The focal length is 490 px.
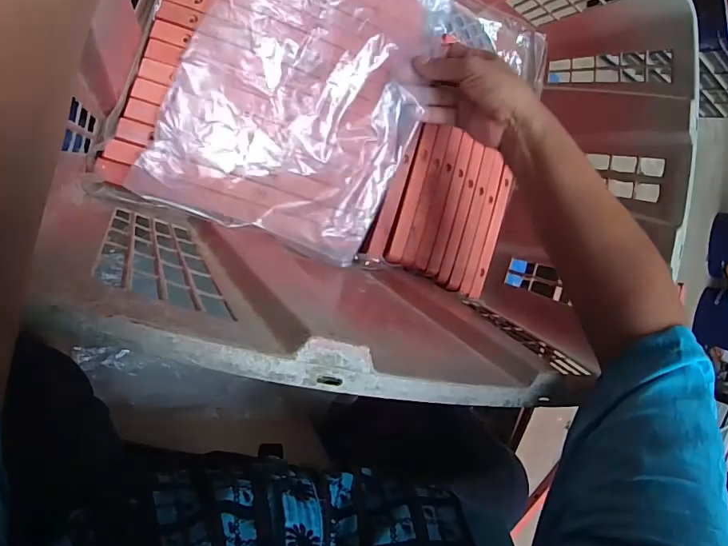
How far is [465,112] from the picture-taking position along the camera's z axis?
0.399 metres

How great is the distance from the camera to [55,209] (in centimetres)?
23.2

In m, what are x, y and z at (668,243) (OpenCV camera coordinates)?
(0.278, -0.019, 0.380)

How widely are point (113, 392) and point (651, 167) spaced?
0.597 m

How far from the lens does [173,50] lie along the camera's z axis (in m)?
0.314

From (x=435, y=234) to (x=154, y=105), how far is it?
27.6 centimetres

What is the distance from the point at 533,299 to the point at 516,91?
0.271 metres

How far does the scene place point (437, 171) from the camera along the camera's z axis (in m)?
0.453

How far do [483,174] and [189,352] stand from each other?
0.383 metres

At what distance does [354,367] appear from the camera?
22.0cm

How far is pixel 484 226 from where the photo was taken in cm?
49.7

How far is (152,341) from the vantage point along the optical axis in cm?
17.1

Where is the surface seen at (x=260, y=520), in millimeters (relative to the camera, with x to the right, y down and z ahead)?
(-45, 122, 216)

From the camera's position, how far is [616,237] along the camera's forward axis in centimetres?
30.5

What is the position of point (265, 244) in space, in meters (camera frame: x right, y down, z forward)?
(-0.072, -0.021, 0.356)

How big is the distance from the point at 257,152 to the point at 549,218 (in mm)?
228

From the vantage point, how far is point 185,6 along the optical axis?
12.42 inches

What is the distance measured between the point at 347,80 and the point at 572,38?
302mm
